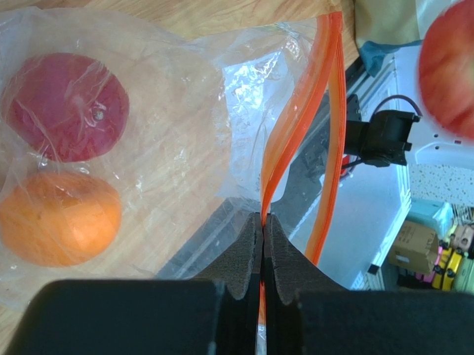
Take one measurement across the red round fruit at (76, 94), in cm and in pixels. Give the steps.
Physical size ≈ 9.1 cm
Endpoints: (33, 148), (102, 64)
Size in pixels = √((102 - 33)² + (148 - 64)²) = 109 px
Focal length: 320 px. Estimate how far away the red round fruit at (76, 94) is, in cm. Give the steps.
Distance from the camera = focal length × physical size / size in pixels = 320 × 9.1 / 109 = 26.7 cm
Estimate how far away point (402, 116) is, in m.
0.496
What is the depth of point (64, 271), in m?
0.294
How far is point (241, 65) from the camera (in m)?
0.407
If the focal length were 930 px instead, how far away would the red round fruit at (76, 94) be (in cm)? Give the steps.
Distance from the camera = focal length × physical size / size in pixels = 930 × 9.1 / 109 = 77.6 cm
